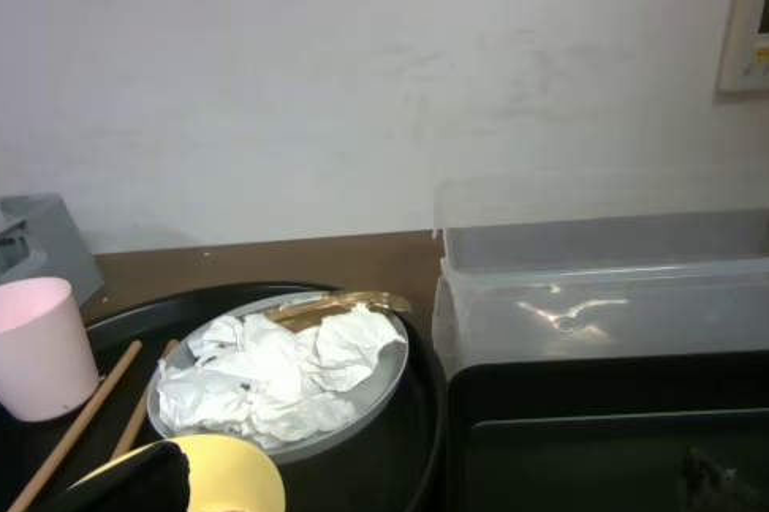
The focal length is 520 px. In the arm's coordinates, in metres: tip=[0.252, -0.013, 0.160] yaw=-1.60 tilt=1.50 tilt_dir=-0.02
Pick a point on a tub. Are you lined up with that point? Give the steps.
Tub: pixel (687, 285)
Where the gripper would land if lowered straight down: below the image
Offset right in the image ≈ 0.143 m
Offset up in the image ≈ 0.194 m
Image right, in the arm's axes = (cos(yaw), sin(yaw)) = (cos(-1.60), sin(-1.60)) = (-0.029, -1.000)
Image up, in the arm's axes = (-sin(yaw), cos(yaw)) = (1.000, -0.029)
Move = offset right × image right + offset up × image up = 0.143 × (-0.029, -1.000) + 0.194 × (1.000, -0.029) = (0.190, -0.149) m
Target = tip + move = (0.252, -0.013) + (0.190, -0.149) = (0.442, -0.162) m
Distance to move = √(0.190² + (-0.149)²) = 0.241 m
Lined up (within 0.02 m)? 0.241 ≥ 0.02, so no
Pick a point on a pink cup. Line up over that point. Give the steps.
Pink cup: pixel (19, 343)
Where the gripper would land if lowered straight down: below the image
Offset right in the image ≈ -0.271 m
Offset up in the image ≈ 0.199 m
Image right, in the arm's axes = (cos(yaw), sin(yaw)) = (cos(-1.60), sin(-1.60)) = (-0.029, -1.000)
Image up, in the arm's axes = (-sin(yaw), cos(yaw)) = (1.000, -0.029)
Move = offset right × image right + offset up × image up = -0.271 × (-0.029, -1.000) + 0.199 × (1.000, -0.029) = (0.207, 0.265) m
Target = tip + move = (0.252, -0.013) + (0.207, 0.265) = (0.459, 0.252) m
Distance to move = √(0.207² + 0.265²) = 0.336 m
Already lined up (within 0.02 m)? 0.336 ≥ 0.02, so no
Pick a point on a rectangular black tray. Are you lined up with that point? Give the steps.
Rectangular black tray: pixel (641, 459)
Where the gripper would land if lowered straight down: below the image
Offset right in the image ≈ 0.113 m
Offset up in the image ≈ 0.148 m
Image right, in the arm's axes = (cos(yaw), sin(yaw)) = (cos(-1.60), sin(-1.60)) = (-0.029, -1.000)
Image up, in the arm's axes = (-sin(yaw), cos(yaw)) = (1.000, -0.029)
Move = offset right × image right + offset up × image up = 0.113 × (-0.029, -1.000) + 0.148 × (1.000, -0.029) = (0.145, -0.117) m
Target = tip + move = (0.252, -0.013) + (0.145, -0.117) = (0.397, -0.130) m
Distance to move = √(0.145² + (-0.117)²) = 0.186 m
Lined up (within 0.02 m)? 0.186 ≥ 0.02, so no
